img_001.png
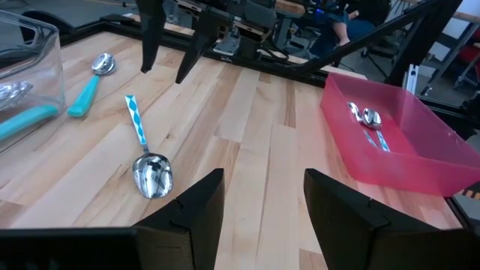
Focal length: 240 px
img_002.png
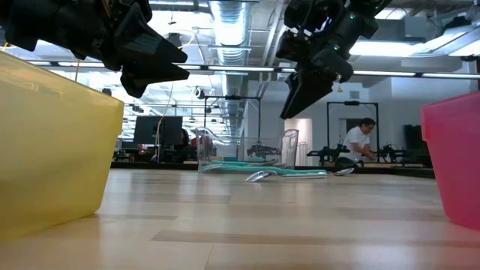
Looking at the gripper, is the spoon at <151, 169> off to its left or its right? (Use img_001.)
Left

